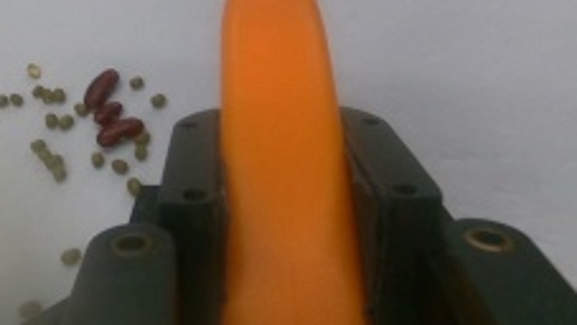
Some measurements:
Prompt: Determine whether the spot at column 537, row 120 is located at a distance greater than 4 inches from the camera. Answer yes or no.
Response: Yes.

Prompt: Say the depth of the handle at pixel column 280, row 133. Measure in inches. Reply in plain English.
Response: The z-distance from the camera to the handle at pixel column 280, row 133 is 3.0 inches.

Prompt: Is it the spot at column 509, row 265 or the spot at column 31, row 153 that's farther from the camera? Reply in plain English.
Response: Of the pair the spot at column 509, row 265 and the spot at column 31, row 153, the one farther out is the spot at column 31, row 153.

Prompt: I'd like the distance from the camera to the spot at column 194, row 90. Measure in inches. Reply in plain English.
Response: The distance between the camera and the spot at column 194, row 90 comes out to 7.7 inches.

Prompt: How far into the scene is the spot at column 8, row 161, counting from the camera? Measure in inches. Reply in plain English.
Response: Seen from the camera, the spot at column 8, row 161 lies at a depth of 6.9 inches.

